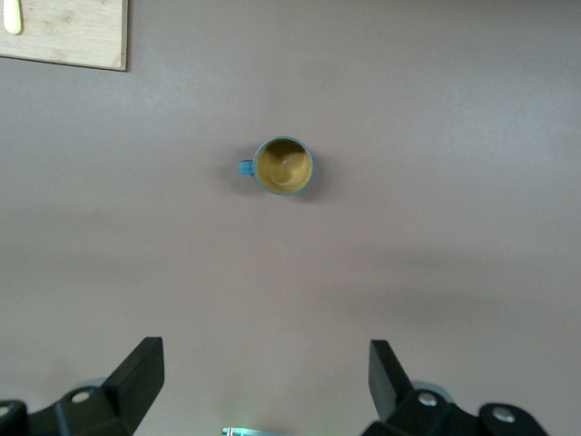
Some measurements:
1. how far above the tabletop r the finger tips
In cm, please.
43.4 cm
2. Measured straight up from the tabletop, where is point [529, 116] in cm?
0.0 cm
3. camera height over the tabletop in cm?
58.3 cm
